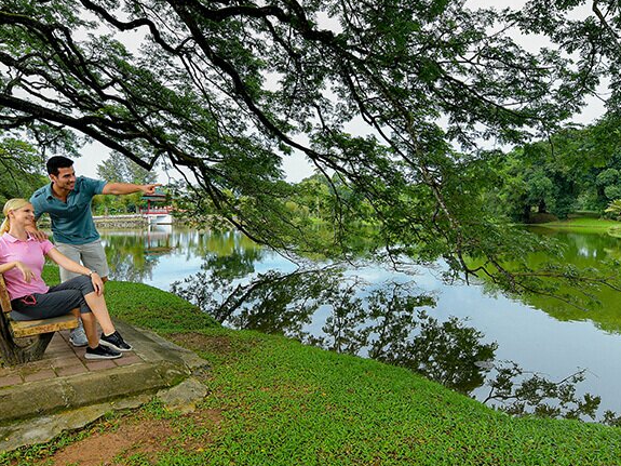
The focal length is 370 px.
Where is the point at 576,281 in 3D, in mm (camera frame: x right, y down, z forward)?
(2608, 473, 3463)

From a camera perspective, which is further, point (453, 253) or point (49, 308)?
point (453, 253)

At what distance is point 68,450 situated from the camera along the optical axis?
2.12 metres

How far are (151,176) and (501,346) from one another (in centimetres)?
5245

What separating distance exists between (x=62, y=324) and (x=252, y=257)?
13.7 meters

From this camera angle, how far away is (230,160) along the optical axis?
5732mm

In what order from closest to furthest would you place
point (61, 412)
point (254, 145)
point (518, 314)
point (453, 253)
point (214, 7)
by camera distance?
point (61, 412), point (453, 253), point (214, 7), point (254, 145), point (518, 314)

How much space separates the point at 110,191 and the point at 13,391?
1466 mm

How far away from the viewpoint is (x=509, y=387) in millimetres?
4467

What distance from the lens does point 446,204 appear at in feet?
11.5

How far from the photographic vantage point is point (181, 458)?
2.09 metres

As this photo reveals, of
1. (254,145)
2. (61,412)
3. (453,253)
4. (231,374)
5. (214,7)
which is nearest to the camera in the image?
(61,412)

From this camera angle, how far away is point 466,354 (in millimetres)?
5464

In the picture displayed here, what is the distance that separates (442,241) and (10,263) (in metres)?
4.13

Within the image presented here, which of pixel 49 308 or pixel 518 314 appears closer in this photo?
pixel 49 308

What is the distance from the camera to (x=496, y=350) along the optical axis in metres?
5.60

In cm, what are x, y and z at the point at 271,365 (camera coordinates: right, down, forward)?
(-37, 129, 360)

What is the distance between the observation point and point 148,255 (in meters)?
16.9

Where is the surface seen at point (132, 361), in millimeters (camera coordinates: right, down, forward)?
(-1333, 965, 2845)

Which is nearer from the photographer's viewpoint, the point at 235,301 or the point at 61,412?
the point at 61,412

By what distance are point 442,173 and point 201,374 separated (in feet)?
9.69

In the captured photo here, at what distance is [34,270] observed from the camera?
8.87 ft

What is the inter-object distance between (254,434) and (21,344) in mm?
1837
